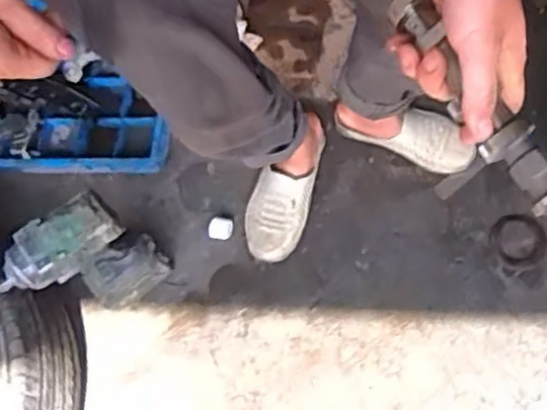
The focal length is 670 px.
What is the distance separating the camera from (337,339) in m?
1.150

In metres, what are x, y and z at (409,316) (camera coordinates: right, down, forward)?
(0.235, 0.191, 1.135)

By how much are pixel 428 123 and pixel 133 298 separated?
0.593 metres

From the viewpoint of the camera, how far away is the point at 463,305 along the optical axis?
3.670ft

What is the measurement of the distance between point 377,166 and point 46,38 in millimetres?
787

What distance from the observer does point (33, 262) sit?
0.989 metres

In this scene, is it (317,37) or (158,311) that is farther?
(317,37)

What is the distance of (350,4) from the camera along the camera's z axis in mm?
1358

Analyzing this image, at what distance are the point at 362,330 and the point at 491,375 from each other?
22.9 cm

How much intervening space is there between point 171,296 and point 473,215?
55.6cm

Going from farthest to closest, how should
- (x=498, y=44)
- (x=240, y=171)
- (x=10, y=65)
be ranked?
(x=240, y=171), (x=10, y=65), (x=498, y=44)

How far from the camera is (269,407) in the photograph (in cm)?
114.7

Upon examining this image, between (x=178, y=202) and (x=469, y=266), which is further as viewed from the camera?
(x=178, y=202)

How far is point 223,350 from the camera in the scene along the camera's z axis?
1.195m

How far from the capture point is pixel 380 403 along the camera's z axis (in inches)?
43.32

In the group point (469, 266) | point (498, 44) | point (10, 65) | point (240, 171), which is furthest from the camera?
point (240, 171)

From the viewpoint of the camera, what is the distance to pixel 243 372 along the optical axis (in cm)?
117.6

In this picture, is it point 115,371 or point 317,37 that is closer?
point 115,371

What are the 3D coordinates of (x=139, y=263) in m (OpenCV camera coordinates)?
(-0.208, 0.093, 1.164)

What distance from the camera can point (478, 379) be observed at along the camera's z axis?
1.081m

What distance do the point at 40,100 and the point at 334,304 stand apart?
0.692m

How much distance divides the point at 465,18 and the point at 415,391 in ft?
2.800

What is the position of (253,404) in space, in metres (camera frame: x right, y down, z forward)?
(-0.025, 0.328, 1.155)
